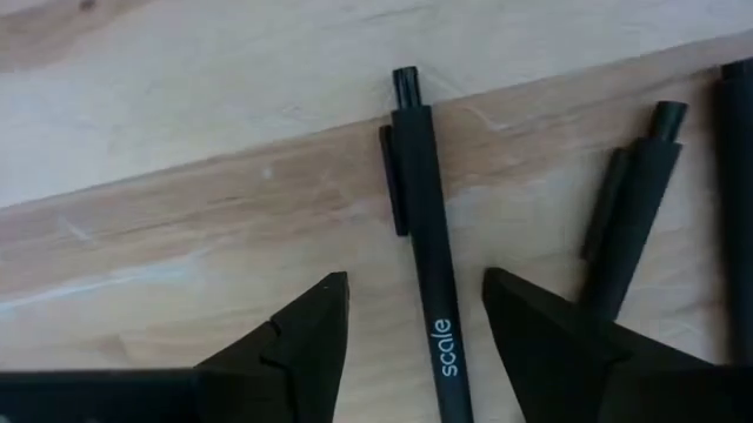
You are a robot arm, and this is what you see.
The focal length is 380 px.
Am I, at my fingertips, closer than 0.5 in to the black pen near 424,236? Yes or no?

no

